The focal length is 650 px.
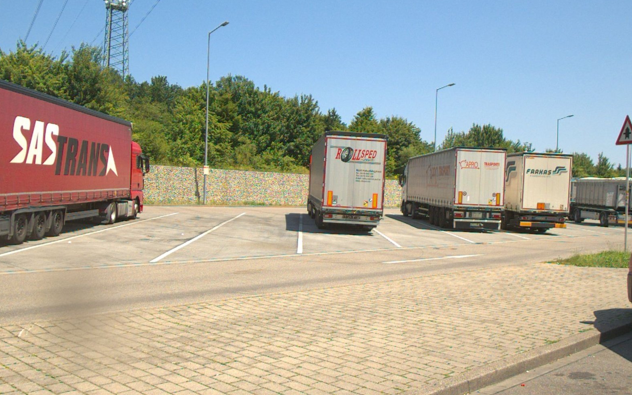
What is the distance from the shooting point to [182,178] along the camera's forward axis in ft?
156

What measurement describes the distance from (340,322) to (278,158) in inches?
1993

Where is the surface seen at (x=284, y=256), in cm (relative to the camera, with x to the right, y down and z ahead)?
(-86, 154, 1779)

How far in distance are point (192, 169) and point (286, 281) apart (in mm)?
37335

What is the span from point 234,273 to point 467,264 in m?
5.95

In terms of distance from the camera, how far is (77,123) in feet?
69.8

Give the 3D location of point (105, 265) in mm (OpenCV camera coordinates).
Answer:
(-4701, 1439, 14500)

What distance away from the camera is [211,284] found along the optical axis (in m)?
11.3

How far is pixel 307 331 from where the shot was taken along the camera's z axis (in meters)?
6.92

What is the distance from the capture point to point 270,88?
202 feet

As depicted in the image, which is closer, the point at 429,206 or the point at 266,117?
the point at 429,206

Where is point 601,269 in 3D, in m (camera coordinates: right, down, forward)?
(6.13, 1.47, 13.97)

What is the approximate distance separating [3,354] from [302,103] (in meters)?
57.7

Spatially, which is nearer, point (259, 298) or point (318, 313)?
point (318, 313)

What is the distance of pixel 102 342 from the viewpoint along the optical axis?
20.3 feet

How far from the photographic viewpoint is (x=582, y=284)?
38.0ft

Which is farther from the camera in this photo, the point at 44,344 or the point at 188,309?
the point at 188,309

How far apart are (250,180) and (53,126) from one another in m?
32.9

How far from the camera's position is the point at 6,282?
446 inches

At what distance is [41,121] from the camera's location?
18508 millimetres

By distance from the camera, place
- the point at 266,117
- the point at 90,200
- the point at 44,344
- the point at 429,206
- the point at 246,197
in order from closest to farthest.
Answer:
the point at 44,344 → the point at 90,200 → the point at 429,206 → the point at 246,197 → the point at 266,117

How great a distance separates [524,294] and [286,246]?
11.4 m

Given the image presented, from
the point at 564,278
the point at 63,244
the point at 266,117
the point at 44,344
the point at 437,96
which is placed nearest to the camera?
the point at 44,344
